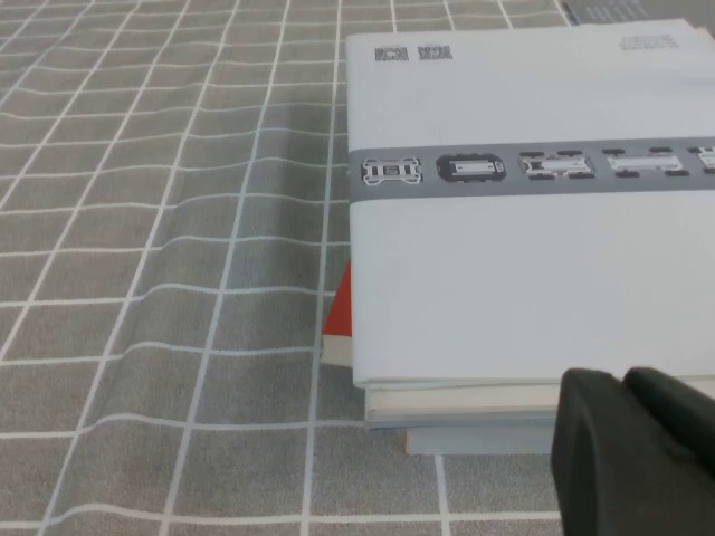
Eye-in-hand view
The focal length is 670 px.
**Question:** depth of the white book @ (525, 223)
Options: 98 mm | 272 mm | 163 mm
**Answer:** 272 mm

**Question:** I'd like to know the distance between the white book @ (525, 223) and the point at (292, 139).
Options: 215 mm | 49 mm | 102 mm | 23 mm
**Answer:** 215 mm

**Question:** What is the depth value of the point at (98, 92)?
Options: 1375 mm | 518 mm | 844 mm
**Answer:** 518 mm

